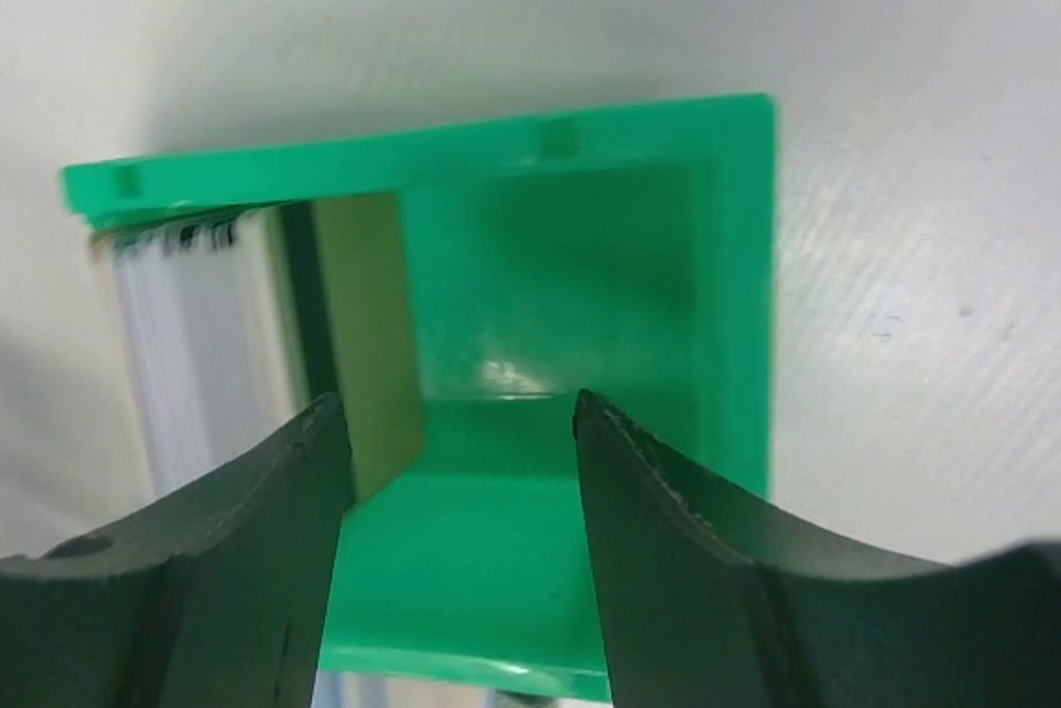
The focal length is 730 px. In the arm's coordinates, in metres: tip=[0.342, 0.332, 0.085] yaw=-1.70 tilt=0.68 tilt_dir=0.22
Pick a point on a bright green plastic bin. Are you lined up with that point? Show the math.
Bright green plastic bin: pixel (588, 248)
Spot straight below the gripper: (527, 324)
Error right in the picture ~ 0.017 m
Error up in the picture ~ 0.023 m
Picture right, in the arm's axes = (cos(yaw), sin(yaw)) = (cos(-1.70), sin(-1.70)) = (-0.129, -0.992)
Picture up, in the arm's axes = (-sin(yaw), cos(yaw)) = (0.992, -0.129)
Move = error right * picture right + error up * picture up = 0.017 * (-0.129, -0.992) + 0.023 * (0.992, -0.129) = (0.021, -0.020) m
Goal = tip + move = (0.342, 0.332) + (0.021, -0.020) = (0.363, 0.312) m
Length of the move = sqrt(0.021**2 + (-0.020)**2) = 0.029 m
Lined up (within 0.02 m)? 0.029 >= 0.02, so no
